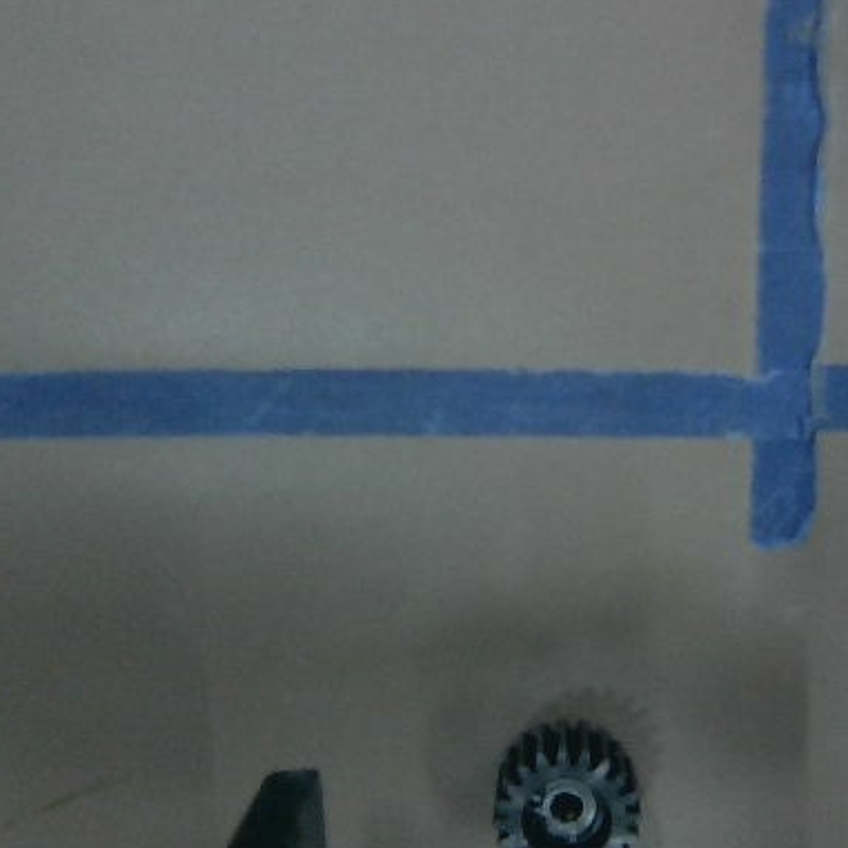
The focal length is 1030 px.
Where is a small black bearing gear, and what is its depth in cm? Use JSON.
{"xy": [568, 791], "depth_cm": 15.6}
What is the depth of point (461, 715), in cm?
16.0
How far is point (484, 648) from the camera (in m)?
0.159
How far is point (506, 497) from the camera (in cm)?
15.5
